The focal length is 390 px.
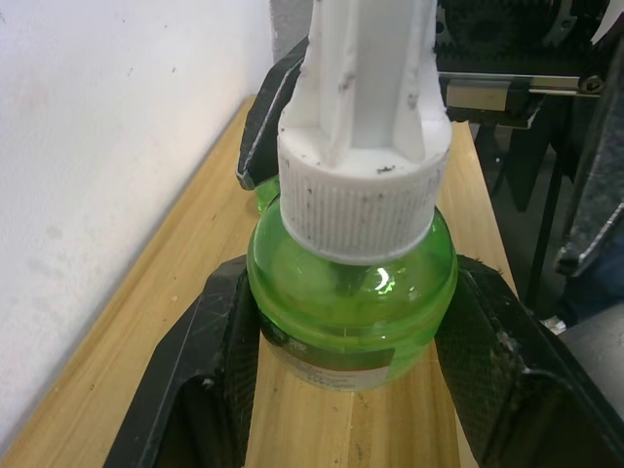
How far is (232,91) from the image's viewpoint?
48.1 cm

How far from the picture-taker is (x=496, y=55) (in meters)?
0.11

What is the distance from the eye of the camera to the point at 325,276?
0.205 feet

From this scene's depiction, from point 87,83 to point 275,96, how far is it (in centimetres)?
21.2

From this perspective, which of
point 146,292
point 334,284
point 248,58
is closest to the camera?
point 334,284

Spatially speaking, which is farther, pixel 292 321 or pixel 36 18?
pixel 36 18

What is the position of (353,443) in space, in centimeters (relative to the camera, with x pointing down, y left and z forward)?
(11.6, -2.2, 21.1)

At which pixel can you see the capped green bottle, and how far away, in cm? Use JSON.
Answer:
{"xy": [351, 293], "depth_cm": 6.2}

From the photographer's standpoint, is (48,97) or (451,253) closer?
(451,253)

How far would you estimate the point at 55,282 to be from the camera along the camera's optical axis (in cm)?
23.6

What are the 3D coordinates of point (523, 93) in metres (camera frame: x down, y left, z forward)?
(-0.040, -0.060, 0.109)

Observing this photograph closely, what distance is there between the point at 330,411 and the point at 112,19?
29.0cm

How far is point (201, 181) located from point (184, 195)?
0.03 meters

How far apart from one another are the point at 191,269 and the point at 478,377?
0.889 feet

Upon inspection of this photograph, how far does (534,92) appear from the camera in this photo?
0.355ft

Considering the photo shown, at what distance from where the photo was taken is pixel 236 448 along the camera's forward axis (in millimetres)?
65

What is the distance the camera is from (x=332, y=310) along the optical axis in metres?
0.06

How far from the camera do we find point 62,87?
0.22 m
